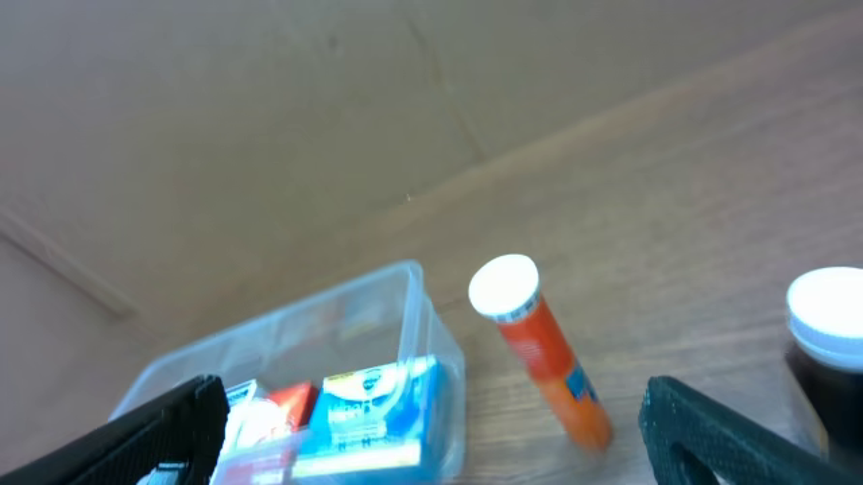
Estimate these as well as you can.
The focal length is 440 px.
Estimate the left/right move needed to align the gripper with the dark bottle. Right 13.5 cm
The orange tube within 7.3 cm of the fingers' ends? No
How far should the end effector advance along its axis to be level with the dark bottle? Approximately 5.1 cm
